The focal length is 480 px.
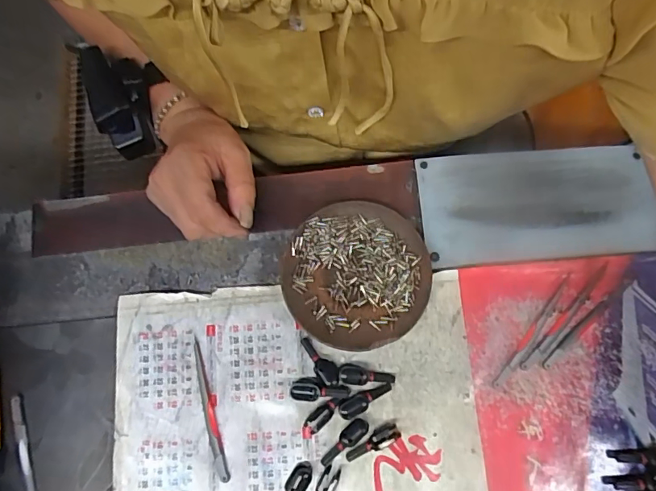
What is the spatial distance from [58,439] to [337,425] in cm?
21.2

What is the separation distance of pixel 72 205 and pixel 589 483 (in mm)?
464

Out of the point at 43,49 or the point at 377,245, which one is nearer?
the point at 377,245

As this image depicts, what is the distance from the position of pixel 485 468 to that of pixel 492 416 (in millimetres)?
37

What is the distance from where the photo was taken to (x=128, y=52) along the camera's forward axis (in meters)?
0.420

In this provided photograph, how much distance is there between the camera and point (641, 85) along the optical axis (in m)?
0.258

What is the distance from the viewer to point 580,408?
360 millimetres

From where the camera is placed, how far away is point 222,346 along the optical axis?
37.7 centimetres

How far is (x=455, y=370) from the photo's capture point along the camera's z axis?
0.367 meters

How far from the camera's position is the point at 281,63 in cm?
32.7

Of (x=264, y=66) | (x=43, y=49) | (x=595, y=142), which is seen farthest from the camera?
(x=43, y=49)

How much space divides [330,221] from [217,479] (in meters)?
0.213

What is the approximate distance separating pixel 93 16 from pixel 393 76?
0.883ft

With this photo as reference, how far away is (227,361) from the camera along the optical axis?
1.228 ft

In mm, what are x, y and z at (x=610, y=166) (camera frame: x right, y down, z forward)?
(236, -66, 399)

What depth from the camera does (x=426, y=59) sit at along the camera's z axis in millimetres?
298

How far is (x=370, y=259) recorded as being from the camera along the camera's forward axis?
38.4 centimetres

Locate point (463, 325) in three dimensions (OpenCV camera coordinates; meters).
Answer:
(0.107, 0.063, 0.375)

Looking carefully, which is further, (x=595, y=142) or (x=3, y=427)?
(x=595, y=142)

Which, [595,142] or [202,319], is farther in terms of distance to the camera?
[595,142]

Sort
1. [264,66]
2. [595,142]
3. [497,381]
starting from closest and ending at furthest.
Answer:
1. [264,66]
2. [497,381]
3. [595,142]

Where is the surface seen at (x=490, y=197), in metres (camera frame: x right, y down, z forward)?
(0.134, -0.040, 0.395)

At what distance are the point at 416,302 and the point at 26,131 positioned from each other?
3.921 feet
